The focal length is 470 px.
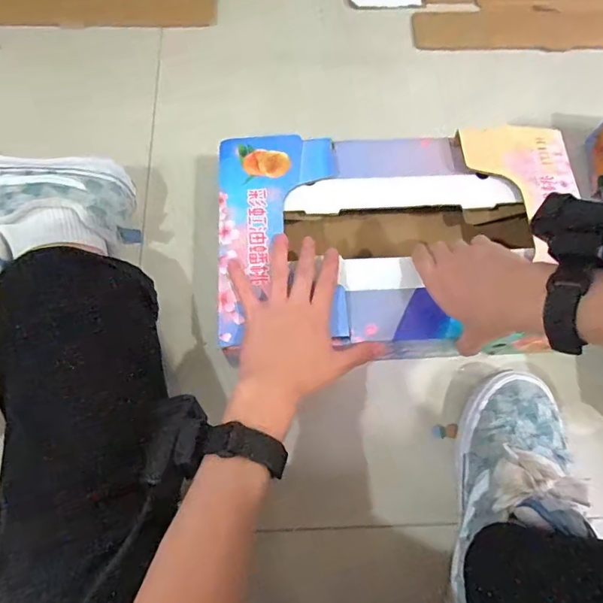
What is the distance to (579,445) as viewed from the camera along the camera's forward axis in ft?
1.731

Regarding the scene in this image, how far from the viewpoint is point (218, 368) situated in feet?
1.792

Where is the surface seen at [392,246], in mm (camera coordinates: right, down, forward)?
(118, -72, 606)

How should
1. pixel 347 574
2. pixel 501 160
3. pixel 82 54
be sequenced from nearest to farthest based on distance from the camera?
pixel 347 574 < pixel 501 160 < pixel 82 54

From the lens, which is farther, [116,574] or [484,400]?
[484,400]

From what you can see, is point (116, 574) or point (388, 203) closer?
point (116, 574)

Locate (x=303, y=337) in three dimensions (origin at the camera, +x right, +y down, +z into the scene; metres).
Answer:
(0.002, 0.032, 0.423)

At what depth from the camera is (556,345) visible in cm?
33.7

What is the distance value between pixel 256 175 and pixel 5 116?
424 mm

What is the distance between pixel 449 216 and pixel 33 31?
0.690 meters

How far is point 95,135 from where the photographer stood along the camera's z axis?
0.661 metres

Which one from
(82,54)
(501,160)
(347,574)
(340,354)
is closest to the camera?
(340,354)

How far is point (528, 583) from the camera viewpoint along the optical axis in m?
0.358

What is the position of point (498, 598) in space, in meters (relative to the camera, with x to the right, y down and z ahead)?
(0.155, 0.233, 0.368)

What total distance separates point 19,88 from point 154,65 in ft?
0.674

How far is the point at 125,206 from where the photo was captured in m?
0.560

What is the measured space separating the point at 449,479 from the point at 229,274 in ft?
1.044

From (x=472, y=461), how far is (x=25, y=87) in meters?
0.789

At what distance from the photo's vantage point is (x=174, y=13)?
2.378 feet

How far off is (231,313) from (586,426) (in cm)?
41.7

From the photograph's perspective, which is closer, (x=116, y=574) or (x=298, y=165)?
(x=116, y=574)

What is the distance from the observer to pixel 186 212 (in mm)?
619

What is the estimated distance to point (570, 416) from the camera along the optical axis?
53.9cm
